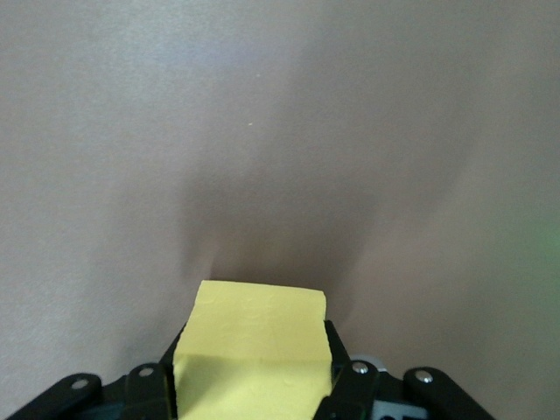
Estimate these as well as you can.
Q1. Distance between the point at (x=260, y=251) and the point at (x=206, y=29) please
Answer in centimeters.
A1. Around 11.2 cm

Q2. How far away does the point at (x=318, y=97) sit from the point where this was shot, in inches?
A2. Around 6.8 in

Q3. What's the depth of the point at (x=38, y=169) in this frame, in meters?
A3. Around 0.153 m

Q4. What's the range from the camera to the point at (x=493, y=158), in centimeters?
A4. Around 20.0 cm

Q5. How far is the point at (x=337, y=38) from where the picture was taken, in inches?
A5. Around 6.7 in

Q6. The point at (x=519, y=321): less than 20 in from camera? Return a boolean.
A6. True

